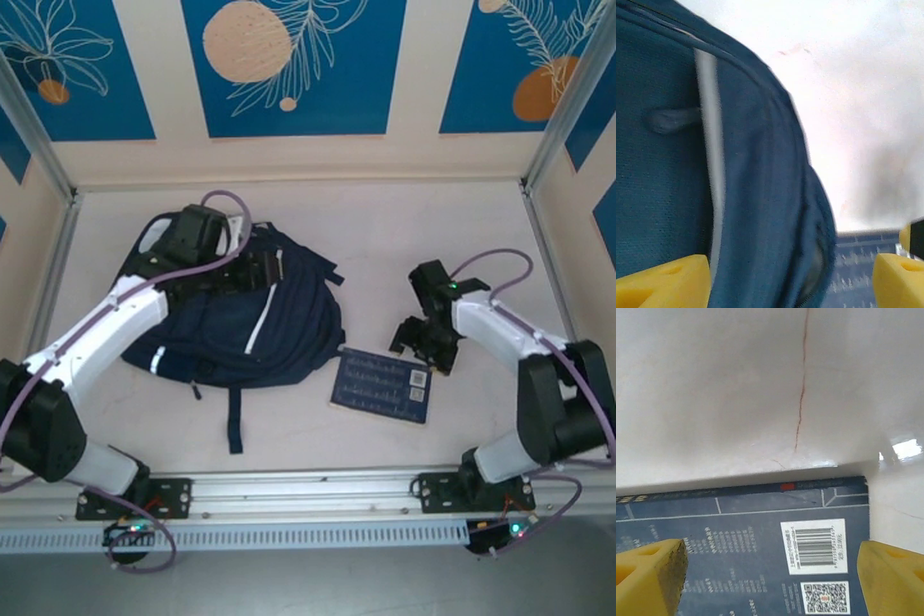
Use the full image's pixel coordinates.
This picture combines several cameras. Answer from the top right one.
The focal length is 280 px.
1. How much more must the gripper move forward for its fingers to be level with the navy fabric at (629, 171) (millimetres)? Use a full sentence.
The forward distance from the fingertips along the tool axis to the navy fabric at (629, 171) is 65 mm.
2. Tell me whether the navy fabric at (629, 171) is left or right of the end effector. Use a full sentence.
To bring the tool in line with the navy fabric at (629, 171), nudge it left.
